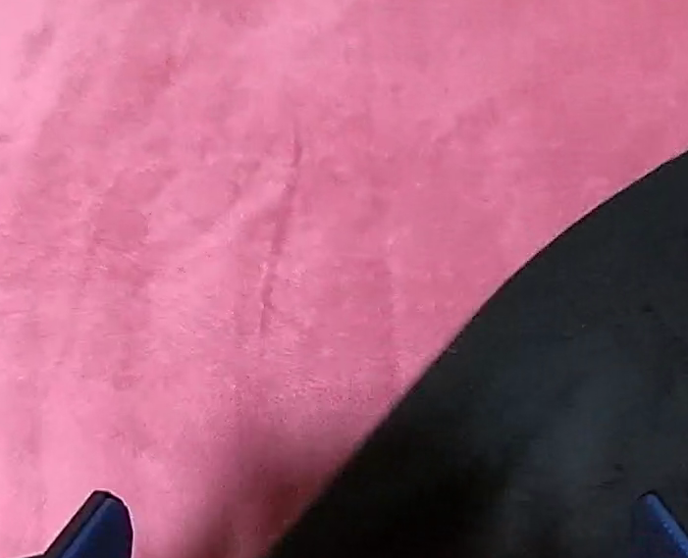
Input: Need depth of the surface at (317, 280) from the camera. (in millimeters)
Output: approx. 231 millimeters
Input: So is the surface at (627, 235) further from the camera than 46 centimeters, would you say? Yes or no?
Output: no
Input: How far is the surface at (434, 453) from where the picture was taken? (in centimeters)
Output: approx. 18.7 centimeters
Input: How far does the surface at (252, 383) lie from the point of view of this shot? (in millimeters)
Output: approx. 211 millimeters
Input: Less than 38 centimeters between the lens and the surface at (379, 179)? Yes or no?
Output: yes
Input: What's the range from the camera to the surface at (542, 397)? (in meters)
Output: approx. 0.189 meters
